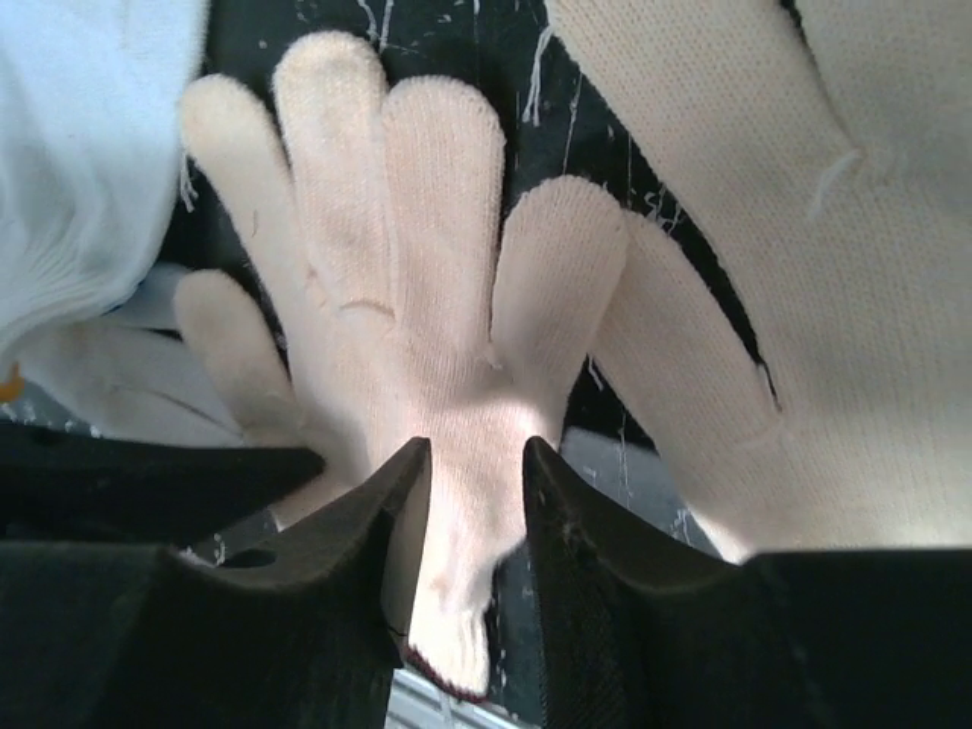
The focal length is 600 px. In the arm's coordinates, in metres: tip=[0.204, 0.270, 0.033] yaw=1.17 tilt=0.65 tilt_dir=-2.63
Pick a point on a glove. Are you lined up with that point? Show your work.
Glove: at (433, 340)
Going straight down, the gripper lands at: (498, 429)
Error right in the picture ≈ -0.019 m
Error up in the picture ≈ 0.021 m
Picture right, in the arm's axes = (cos(yaw), sin(yaw)) = (cos(1.17), sin(1.17)) = (0.390, 0.921)
Picture up, in the arm's axes = (-sin(yaw), cos(yaw)) = (-0.921, 0.390)
Move = error right * picture right + error up * picture up = -0.019 * (0.390, 0.921) + 0.021 * (-0.921, 0.390) = (-0.027, -0.009) m
Target = tip + move = (0.204, 0.270) + (-0.027, -0.009) = (0.177, 0.261) m
Distance to move = sqrt((-0.027)^2 + (-0.009)^2) = 0.028 m
Lined up (within 0.02 m)? 0.028 >= 0.02, so no
